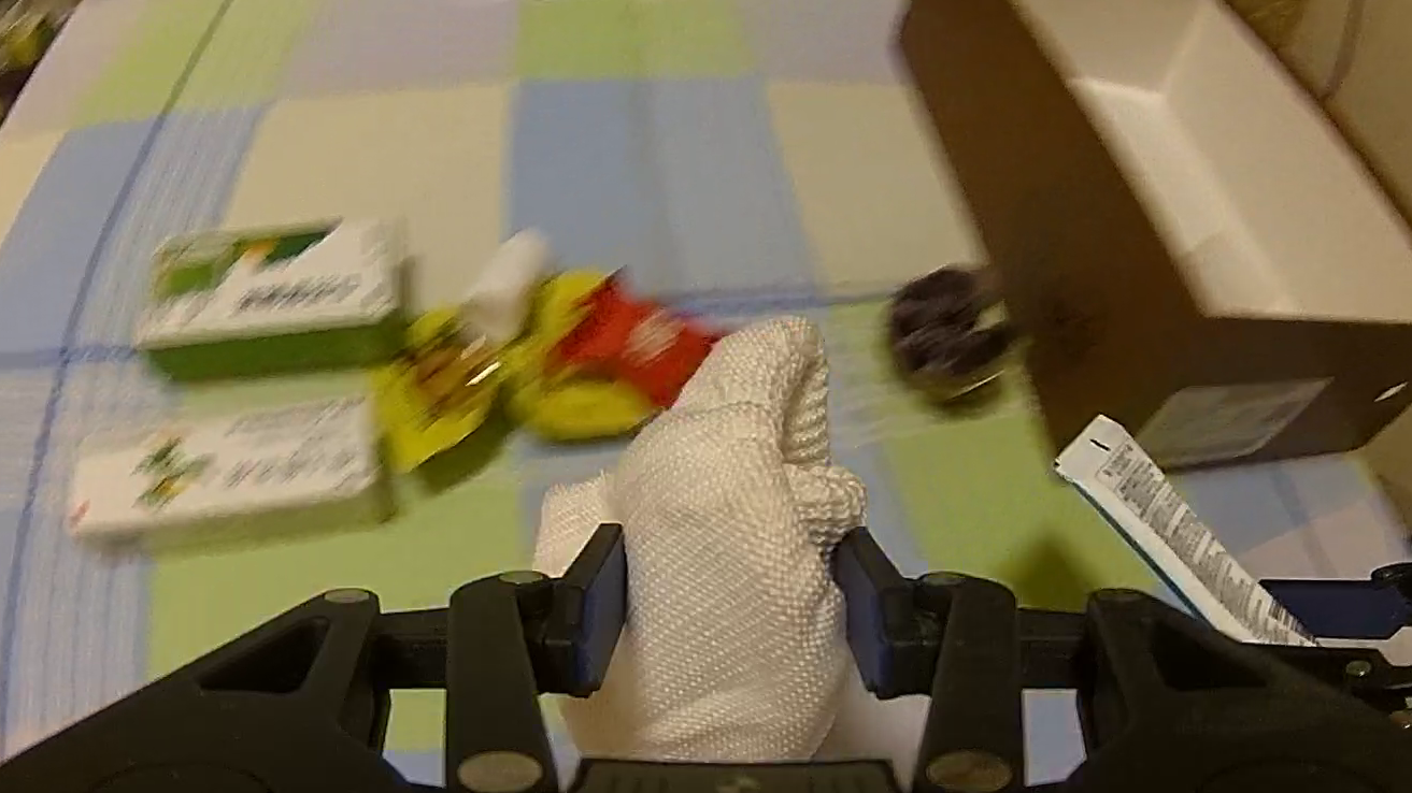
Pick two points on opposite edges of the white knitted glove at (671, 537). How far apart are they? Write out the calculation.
True size ≈ 5.4 cm
Endpoints: (538, 534), (837, 541)
Size in the image = √((837 − 538)² + (541 − 534)²) = 299 px
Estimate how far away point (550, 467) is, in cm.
29.8
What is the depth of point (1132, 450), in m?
0.22
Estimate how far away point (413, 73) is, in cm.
42.5
